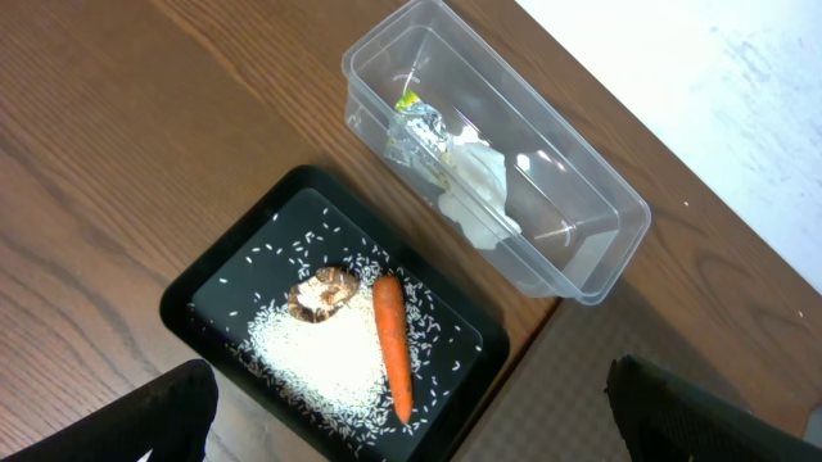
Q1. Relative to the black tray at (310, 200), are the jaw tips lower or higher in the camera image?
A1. lower

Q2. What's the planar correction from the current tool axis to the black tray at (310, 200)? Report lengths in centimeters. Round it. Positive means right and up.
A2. -10, -8

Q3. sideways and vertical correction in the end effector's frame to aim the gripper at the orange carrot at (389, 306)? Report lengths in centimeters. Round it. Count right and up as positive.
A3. -2, -16

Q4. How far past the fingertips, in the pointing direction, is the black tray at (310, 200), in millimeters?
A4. 317

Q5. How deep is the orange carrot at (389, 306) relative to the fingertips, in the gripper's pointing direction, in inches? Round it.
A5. 10

